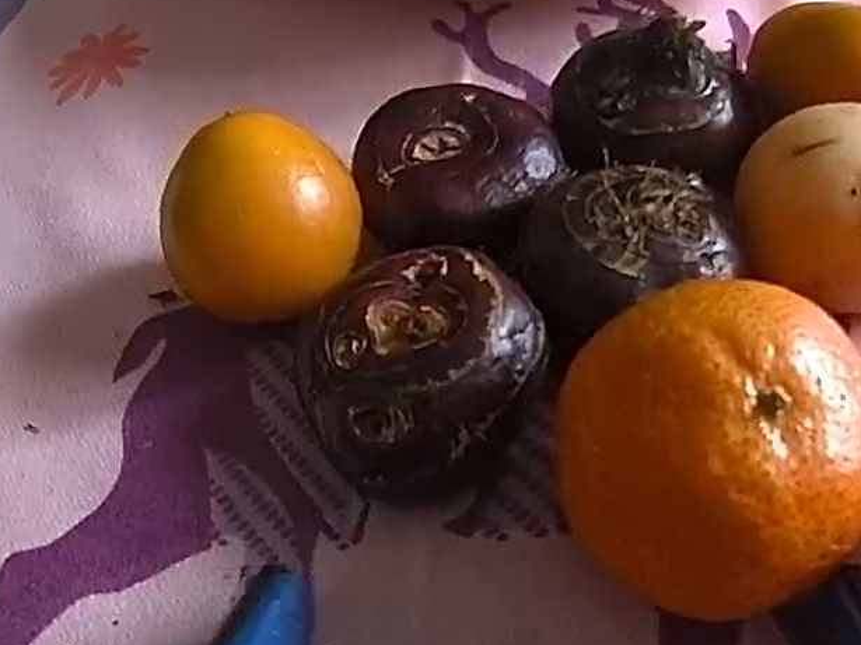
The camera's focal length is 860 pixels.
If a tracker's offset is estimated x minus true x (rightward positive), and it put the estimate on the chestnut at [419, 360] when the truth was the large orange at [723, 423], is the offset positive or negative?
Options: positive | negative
negative
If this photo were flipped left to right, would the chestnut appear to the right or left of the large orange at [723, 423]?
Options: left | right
right
